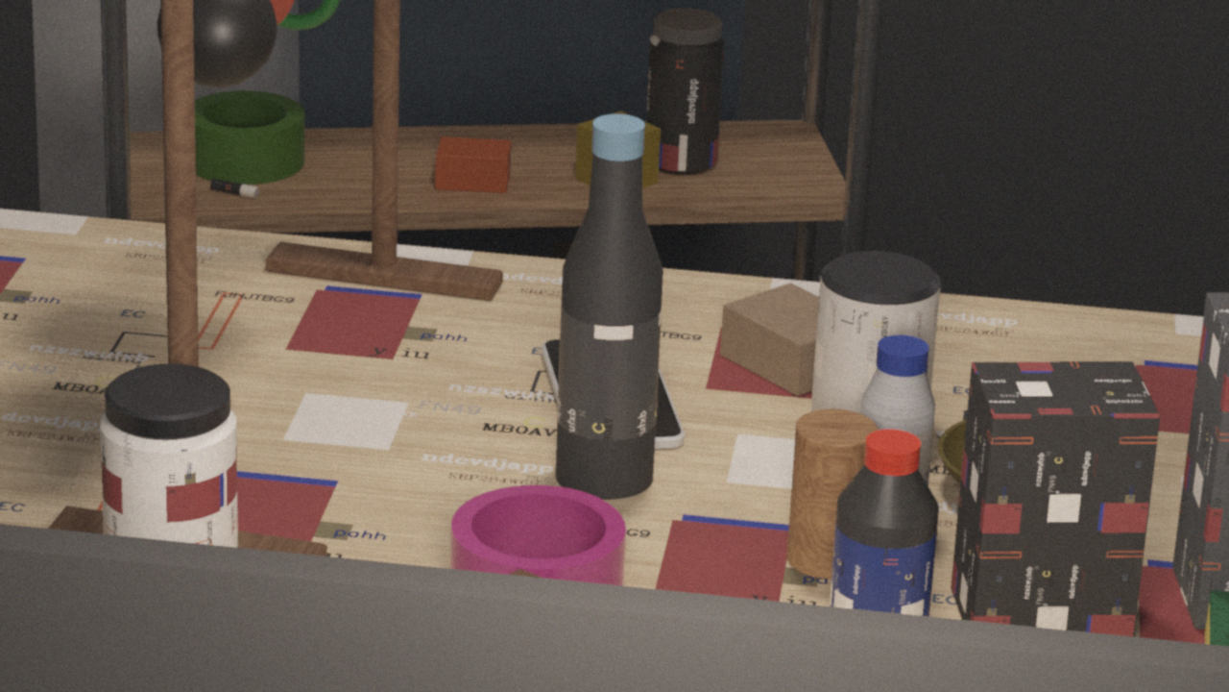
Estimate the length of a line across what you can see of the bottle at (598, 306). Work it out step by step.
Physical size ≈ 5.9 cm
Edges: (561, 305), (660, 308)
Size in pixels = sqrt((660 - 561)^2 + (308 - 305)^2) = 99 px
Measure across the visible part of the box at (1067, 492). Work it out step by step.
Physical size ≈ 10.7 cm
Edges: (961, 482), (1149, 500)
Size in pixels = sqrt((1149 - 961)^2 + (500 - 482)^2) = 189 px
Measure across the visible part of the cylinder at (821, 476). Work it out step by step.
Physical size ≈ 9.6 cm
Edges: (793, 566), (842, 409)
Size in pixels = sqrt((842 - 793)^2 + (566 - 409)^2) = 164 px
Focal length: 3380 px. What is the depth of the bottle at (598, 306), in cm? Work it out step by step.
Depth = focal length * physical size / size in pixels = 3380 * 5.9 / 99 = 201.4 cm
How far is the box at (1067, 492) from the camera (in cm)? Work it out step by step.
Depth = focal length * physical size / size in pixels = 3380 * 10.7 / 189 = 191.4 cm
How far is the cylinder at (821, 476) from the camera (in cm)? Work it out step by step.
Depth = focal length * physical size / size in pixels = 3380 * 9.6 / 164 = 197.9 cm
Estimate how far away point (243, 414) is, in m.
2.12
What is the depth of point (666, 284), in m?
2.32
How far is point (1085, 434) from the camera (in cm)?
184.0
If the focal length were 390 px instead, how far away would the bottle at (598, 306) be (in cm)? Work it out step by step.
Depth = focal length * physical size / size in pixels = 390 * 5.9 / 99 = 23.2 cm
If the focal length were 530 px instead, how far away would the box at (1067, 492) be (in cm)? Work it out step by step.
Depth = focal length * physical size / size in pixels = 530 * 10.7 / 189 = 30.0 cm
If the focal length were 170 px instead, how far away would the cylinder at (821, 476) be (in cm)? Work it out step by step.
Depth = focal length * physical size / size in pixels = 170 * 9.6 / 164 = 10.0 cm
